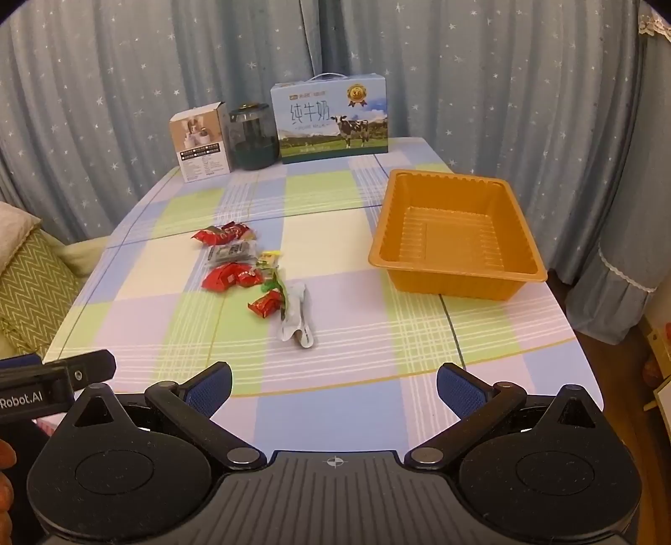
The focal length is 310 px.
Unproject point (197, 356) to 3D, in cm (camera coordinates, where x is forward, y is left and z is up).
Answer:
(35.2, 16.9, -8.1)

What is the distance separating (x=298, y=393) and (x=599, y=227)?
1.500 metres

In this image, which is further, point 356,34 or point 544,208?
point 544,208

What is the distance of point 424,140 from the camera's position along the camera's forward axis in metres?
0.817

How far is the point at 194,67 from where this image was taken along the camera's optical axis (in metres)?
0.702

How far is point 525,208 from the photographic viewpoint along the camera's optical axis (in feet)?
3.660

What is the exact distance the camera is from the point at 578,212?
1084 mm

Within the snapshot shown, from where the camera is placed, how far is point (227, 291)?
1.412 ft

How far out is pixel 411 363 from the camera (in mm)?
323

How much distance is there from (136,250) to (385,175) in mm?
545

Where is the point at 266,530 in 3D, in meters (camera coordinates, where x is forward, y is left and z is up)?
(0.037, 0.011, -0.037)

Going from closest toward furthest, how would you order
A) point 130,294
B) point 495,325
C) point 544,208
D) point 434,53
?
1. point 495,325
2. point 130,294
3. point 434,53
4. point 544,208

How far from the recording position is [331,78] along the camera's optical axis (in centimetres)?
65.2

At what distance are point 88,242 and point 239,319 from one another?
3.464ft

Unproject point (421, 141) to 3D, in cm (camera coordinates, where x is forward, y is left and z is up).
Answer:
(81.1, -24.8, 43.0)

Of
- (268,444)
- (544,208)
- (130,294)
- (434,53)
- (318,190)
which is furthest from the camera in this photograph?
(544,208)

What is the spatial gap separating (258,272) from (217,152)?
46.3cm

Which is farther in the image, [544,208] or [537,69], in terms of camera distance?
[544,208]

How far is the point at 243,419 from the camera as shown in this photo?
293 millimetres

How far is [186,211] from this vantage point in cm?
62.3

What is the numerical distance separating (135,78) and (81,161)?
1.409 feet

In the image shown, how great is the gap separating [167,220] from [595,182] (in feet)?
5.078
